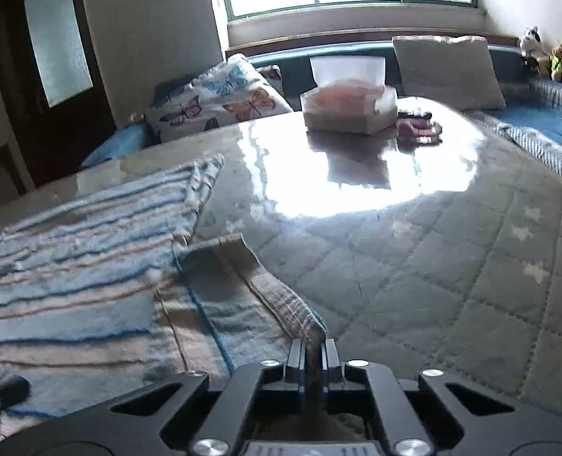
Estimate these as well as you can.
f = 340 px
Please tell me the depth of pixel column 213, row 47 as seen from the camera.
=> The depth is 1.826 m.
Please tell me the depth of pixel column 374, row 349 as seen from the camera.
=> The depth is 0.175 m.
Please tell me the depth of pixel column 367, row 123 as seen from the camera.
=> The depth is 0.446 m.
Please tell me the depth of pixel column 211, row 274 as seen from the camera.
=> The depth is 0.238 m.
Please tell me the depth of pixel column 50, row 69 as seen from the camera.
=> The depth is 2.011 m.
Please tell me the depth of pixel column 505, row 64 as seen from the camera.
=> The depth is 1.629 m.
